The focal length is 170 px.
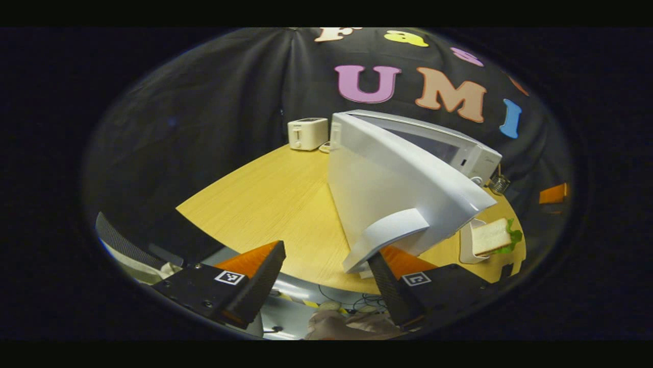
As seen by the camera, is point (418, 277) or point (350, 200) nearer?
point (418, 277)

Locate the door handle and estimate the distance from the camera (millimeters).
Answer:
(387, 235), 103 millimeters

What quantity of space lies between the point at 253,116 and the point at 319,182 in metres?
0.543

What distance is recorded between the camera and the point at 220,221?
298mm

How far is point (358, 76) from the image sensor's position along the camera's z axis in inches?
22.64

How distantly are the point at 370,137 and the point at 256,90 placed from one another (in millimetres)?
731

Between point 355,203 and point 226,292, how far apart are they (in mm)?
207

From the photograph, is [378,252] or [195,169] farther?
[195,169]

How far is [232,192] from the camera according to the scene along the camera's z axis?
38.4 cm

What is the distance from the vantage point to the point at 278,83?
663 mm

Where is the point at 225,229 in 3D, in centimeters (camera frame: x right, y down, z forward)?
(-21.2, 10.0, 28.3)

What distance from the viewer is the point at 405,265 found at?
0.307 feet

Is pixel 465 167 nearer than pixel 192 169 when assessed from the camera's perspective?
Yes

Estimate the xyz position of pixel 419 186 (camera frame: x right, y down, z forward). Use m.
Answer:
(0.068, -0.001, 0.105)

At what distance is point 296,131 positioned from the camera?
608 mm

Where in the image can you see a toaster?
[307, 133]

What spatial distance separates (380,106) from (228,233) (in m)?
0.769

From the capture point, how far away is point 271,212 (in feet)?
1.110

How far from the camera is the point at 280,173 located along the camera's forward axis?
0.482 m
